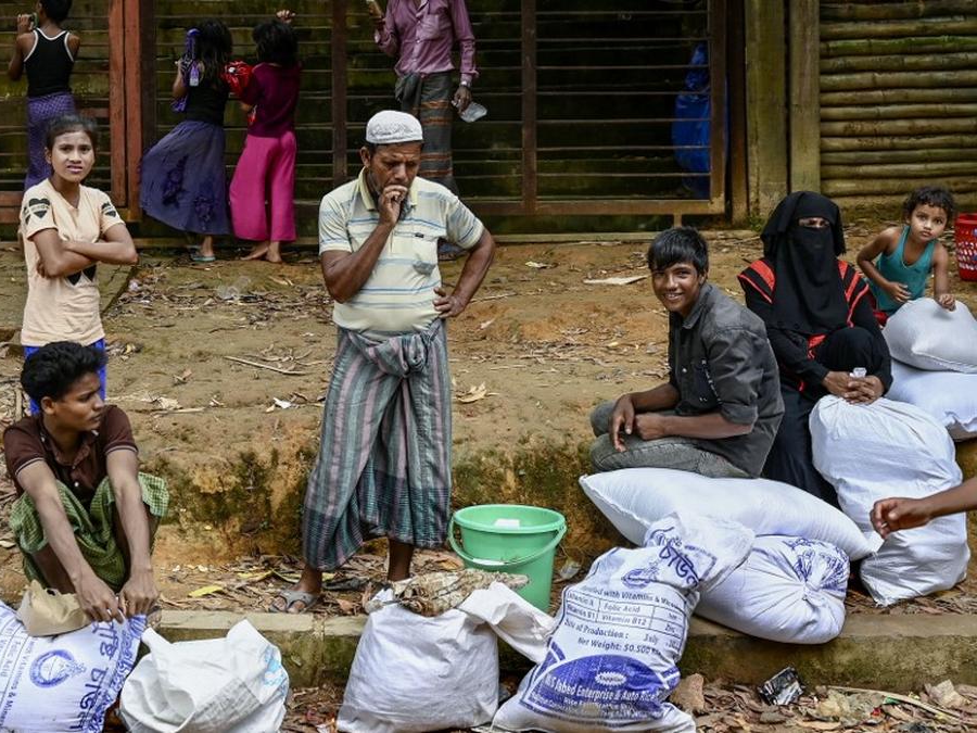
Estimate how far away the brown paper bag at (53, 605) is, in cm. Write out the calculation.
Edge pixels: (17, 614), (86, 614)
Physical span ≈ 21.6 cm
Span in pixels = 86 - 17 = 69 px
Focal length ≈ 1500 px
Distance = focal length × physical span / span in pixels = 1500 × 21.6 / 69 = 469.6 cm
